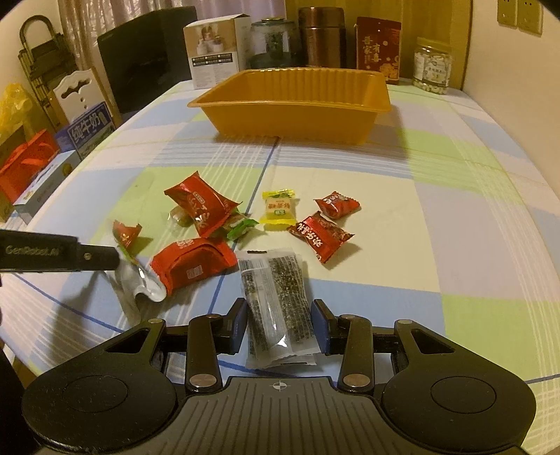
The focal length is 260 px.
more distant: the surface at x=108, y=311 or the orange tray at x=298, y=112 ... orange tray at x=298, y=112
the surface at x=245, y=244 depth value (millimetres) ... 225
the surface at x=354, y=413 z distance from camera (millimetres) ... 46
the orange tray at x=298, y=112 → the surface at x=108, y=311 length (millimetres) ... 298
